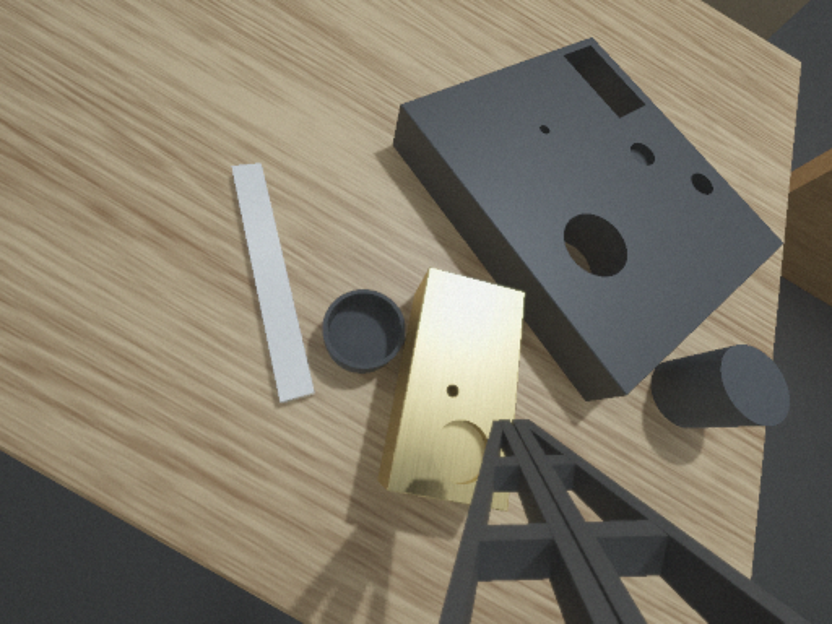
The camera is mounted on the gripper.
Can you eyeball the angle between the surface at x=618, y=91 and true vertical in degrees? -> 1
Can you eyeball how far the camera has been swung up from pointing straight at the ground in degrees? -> 23
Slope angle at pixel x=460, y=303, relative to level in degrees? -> 0
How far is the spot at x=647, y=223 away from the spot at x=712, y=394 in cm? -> 10
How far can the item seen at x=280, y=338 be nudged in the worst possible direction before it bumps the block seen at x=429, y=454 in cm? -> 4
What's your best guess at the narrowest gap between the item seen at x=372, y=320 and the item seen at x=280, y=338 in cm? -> 1
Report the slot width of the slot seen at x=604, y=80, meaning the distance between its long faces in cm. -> 3
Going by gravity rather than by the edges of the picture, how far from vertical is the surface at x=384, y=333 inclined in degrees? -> 90
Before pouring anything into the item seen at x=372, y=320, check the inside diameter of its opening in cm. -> 3
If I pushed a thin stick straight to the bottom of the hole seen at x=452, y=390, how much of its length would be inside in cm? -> 1
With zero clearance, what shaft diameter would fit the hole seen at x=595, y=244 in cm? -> 4
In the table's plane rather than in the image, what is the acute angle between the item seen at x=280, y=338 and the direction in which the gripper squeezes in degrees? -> 74
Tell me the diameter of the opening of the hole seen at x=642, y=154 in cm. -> 2
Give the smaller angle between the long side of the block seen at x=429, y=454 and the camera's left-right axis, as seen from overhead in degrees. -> 80
